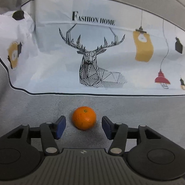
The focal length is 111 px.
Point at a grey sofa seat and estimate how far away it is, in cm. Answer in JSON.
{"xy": [154, 110], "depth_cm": 21.6}
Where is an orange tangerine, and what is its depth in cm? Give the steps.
Pixel: (84, 117)
Opposite edges: (71, 118), (96, 118)
Size in the image = 96 - 71 = 25 px
Real size ≈ 3.9 cm
Distance from the camera = focal length · real size / size in the image = 111 · 3.9 / 25 = 17.3 cm
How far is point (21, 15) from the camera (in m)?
0.23
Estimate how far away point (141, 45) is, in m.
0.27
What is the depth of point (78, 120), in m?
0.16
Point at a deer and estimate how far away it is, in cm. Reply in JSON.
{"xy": [93, 62], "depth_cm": 27.1}
